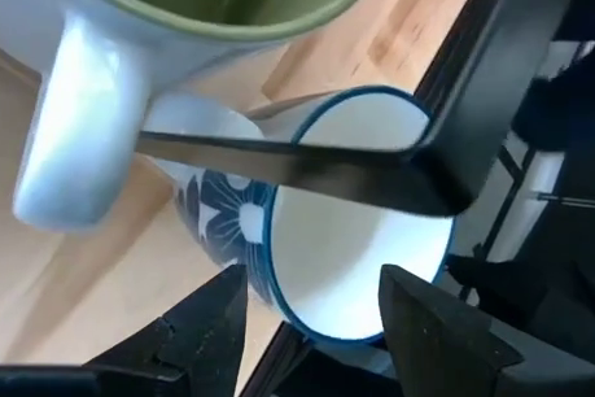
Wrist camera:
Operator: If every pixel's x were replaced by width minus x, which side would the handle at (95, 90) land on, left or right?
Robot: Right
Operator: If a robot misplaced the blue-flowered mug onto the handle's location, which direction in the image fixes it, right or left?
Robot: Right
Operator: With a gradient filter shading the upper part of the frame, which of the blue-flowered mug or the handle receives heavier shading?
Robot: The handle
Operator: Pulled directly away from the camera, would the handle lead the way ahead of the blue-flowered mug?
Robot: No
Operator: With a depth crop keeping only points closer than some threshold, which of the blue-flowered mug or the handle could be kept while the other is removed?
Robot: The handle
